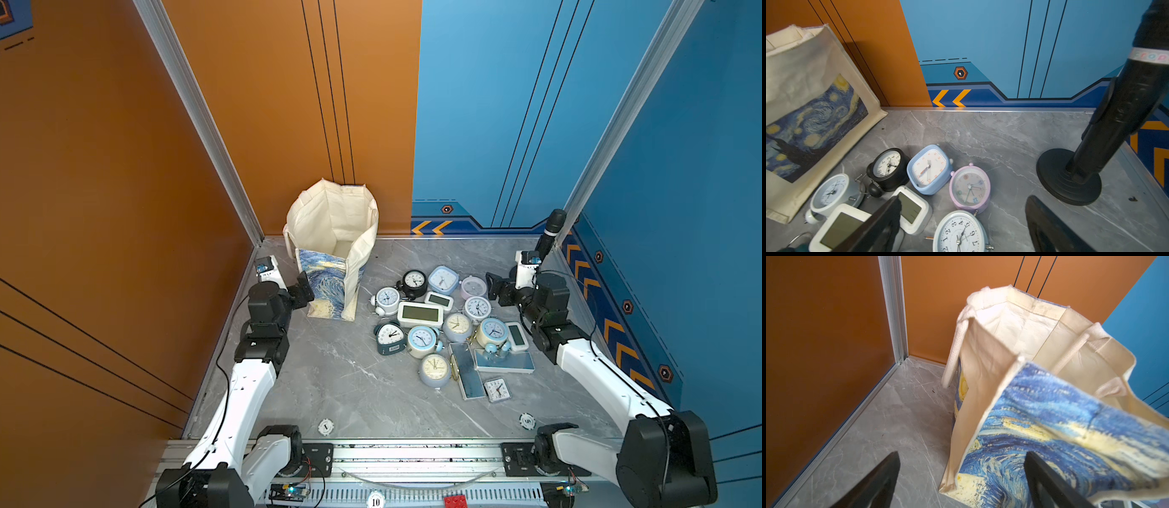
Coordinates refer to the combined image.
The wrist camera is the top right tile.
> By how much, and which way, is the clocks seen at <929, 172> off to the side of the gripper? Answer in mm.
79 millimetres left.
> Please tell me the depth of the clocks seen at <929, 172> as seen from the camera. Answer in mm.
320 millimetres.
